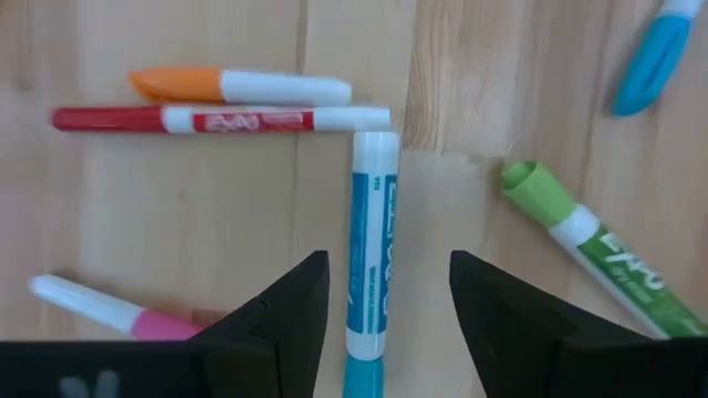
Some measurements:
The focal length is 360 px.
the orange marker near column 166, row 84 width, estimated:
1.2 centimetres.
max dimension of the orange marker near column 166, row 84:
8.7 centimetres.
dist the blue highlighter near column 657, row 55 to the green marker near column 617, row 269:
8.2 centimetres.
